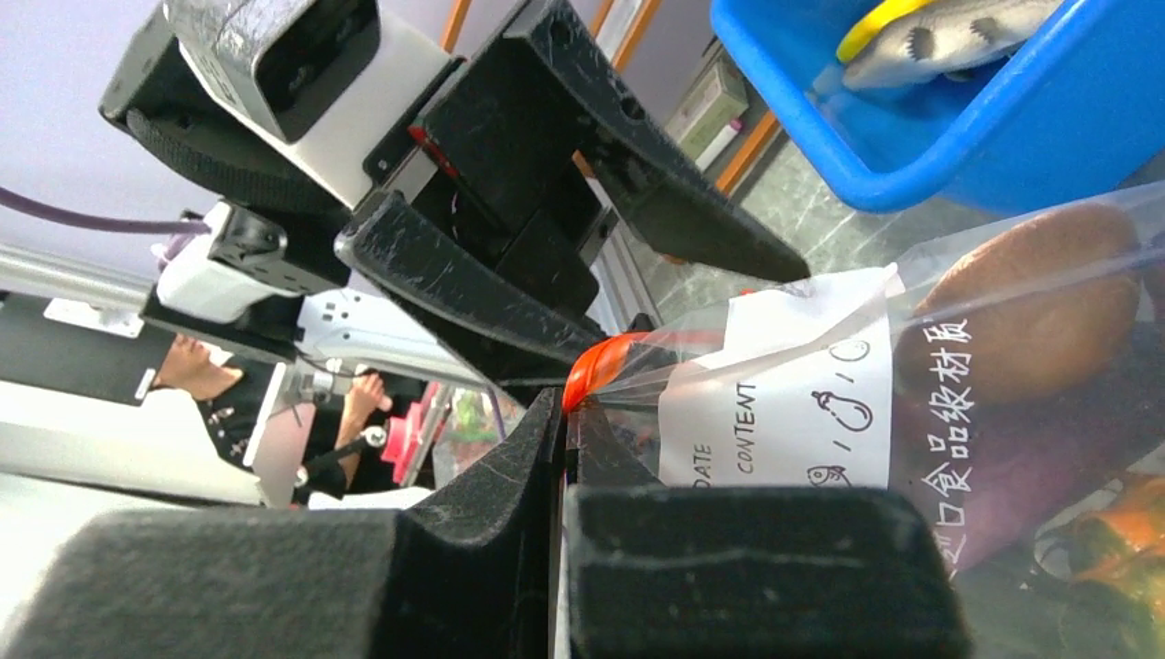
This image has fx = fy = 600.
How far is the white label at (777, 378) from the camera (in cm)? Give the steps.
Physical span ≈ 4.9 cm
Edges: (671, 378), (890, 378)
Apparent span = 890 - 671 = 219 px
Distance = focal length · physical span / apparent span = 600 · 4.9 / 219 = 13.4 cm
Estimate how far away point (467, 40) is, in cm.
61.6
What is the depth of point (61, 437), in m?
2.714
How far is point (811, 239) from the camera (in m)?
0.466
